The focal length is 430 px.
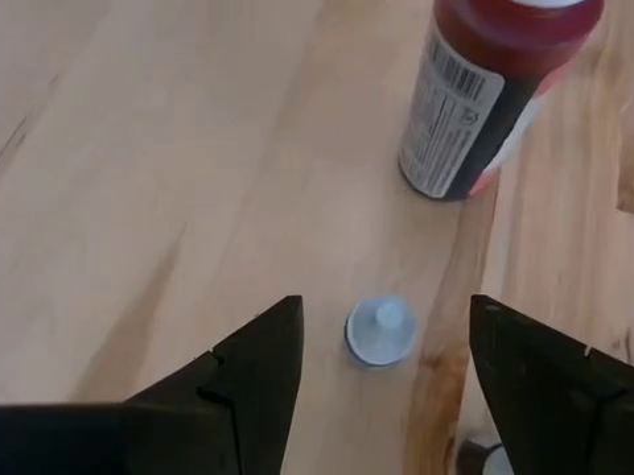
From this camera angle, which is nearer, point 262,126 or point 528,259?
point 528,259

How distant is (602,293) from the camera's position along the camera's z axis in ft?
0.448

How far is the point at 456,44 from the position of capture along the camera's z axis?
90 mm

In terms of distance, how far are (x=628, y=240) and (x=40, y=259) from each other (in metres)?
0.203

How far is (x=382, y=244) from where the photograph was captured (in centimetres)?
14.6

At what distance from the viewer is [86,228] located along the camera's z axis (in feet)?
0.503

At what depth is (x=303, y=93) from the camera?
16.8cm

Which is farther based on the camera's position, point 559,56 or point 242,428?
point 559,56

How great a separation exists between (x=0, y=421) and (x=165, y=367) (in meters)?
0.104

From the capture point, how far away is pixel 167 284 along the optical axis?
0.477 feet

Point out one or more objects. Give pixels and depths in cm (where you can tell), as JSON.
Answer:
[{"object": "tiny white-capped dropper bottle", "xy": [379, 331]}, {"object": "red bottle", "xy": [482, 85], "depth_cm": 9.3}]

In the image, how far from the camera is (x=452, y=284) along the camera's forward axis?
140mm

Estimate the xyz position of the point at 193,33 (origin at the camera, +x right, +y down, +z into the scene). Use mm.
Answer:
(-51, -85, 181)

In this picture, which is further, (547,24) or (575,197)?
(575,197)

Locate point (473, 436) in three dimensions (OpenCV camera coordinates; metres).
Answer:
(0.047, 0.060, 0.125)

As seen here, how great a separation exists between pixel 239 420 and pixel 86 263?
11.0 centimetres

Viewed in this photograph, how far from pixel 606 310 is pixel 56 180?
197 millimetres

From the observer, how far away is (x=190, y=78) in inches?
6.82
